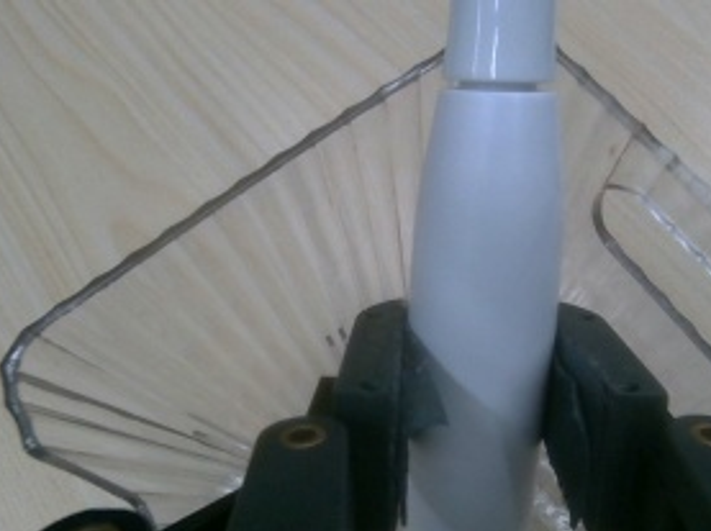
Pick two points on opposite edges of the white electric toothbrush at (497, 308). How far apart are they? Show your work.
True span ≈ 2.3 cm
Edge pixels: (409, 304), (555, 311)
Span in pixels = √((555 - 409)² + (311 - 304)²) = 146 px
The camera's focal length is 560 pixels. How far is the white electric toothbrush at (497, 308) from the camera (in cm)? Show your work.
Distance from the camera = focal length × true span / span in pixels = 560 × 2.3 / 146 = 8.8 cm
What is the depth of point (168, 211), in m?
0.203
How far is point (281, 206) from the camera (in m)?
0.204
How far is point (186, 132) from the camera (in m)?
0.216
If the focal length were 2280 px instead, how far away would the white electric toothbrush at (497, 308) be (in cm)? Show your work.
Distance from the camera = focal length × true span / span in pixels = 2280 × 2.3 / 146 = 35.9 cm
